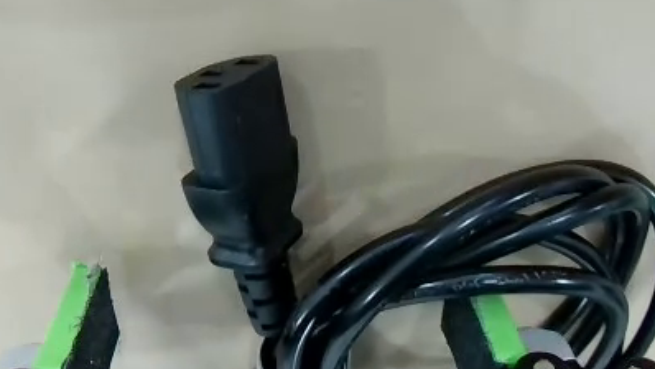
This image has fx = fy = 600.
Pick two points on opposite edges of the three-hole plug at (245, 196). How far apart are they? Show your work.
Physical span ≈ 2.3 cm
Endpoints: (187, 201), (296, 192)
Span in pixels = √((296 − 187)² + (201 − 192)²) = 109 px
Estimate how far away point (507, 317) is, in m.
0.111
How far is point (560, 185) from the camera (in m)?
0.115
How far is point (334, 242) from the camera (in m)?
0.144
